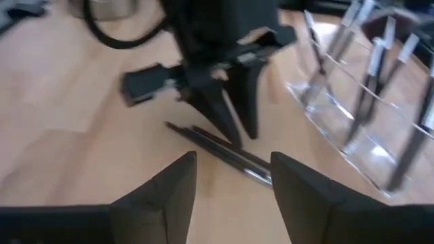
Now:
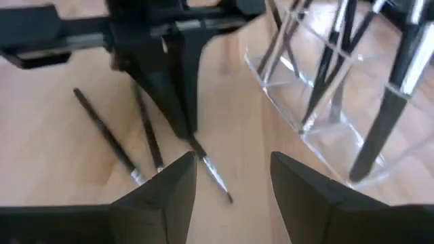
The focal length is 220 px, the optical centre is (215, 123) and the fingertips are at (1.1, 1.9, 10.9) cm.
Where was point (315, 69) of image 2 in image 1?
[350, 102]
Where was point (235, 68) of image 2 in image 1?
[281, 98]
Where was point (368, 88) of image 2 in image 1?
[394, 117]
